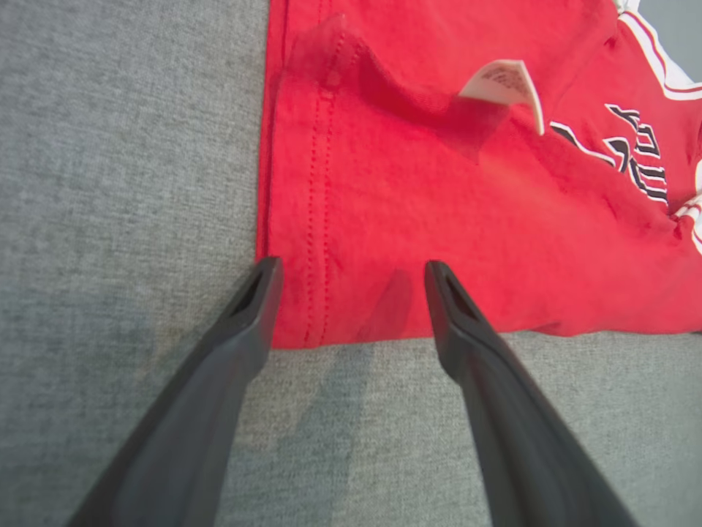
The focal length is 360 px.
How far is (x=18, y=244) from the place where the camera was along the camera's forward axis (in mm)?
76

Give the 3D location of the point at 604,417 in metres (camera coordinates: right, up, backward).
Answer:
(0.124, -0.075, -0.177)

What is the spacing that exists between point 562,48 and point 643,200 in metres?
0.09

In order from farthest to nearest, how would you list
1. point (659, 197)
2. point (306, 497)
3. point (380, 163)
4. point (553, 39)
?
point (659, 197) → point (553, 39) → point (380, 163) → point (306, 497)

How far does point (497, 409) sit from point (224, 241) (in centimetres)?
7.7

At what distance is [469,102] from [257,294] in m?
0.11

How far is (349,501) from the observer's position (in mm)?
111

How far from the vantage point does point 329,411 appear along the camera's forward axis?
10.9 centimetres

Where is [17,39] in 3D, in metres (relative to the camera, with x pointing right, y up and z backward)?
(-0.080, 0.054, -0.078)

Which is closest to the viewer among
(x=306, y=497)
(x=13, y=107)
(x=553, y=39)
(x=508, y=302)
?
(x=13, y=107)

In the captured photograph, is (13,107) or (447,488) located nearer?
(13,107)

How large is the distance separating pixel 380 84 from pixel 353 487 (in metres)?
0.13

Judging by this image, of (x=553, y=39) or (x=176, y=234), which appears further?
(x=553, y=39)

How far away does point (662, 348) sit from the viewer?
21.3 centimetres

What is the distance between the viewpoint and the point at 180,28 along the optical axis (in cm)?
9.8

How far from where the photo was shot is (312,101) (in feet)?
0.37

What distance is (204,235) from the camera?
96mm

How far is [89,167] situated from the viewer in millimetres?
84

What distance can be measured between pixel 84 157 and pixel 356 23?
0.10 metres

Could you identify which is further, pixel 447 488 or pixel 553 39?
pixel 553 39

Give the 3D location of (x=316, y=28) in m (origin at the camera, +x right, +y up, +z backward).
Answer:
(-0.011, 0.077, -0.113)

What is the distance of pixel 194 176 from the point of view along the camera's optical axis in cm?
9.6

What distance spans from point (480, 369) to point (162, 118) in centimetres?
10.0
